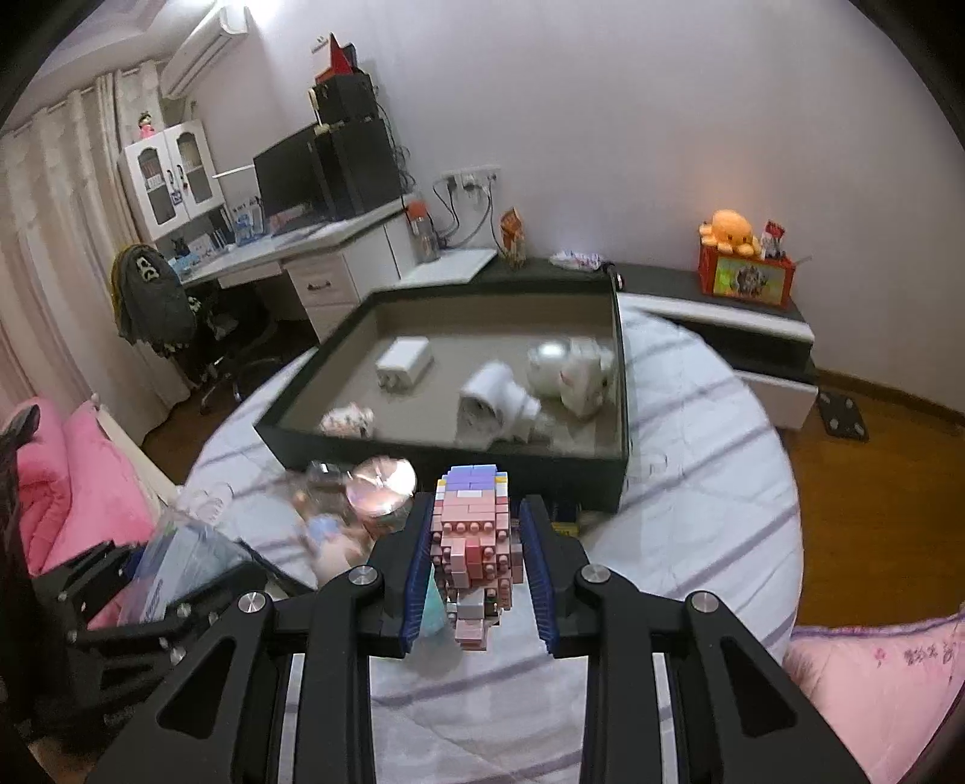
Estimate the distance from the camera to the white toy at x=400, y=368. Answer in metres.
0.338

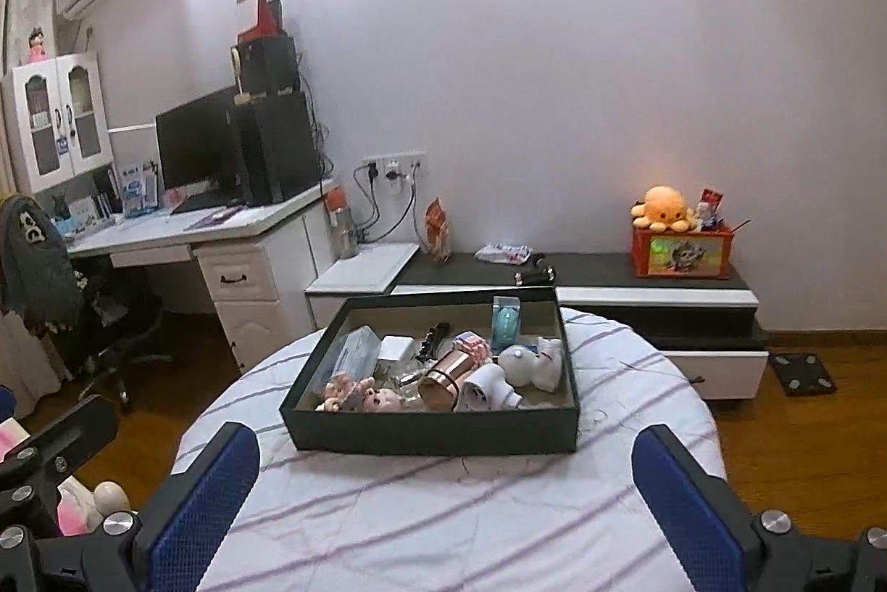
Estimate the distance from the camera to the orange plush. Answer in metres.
1.237

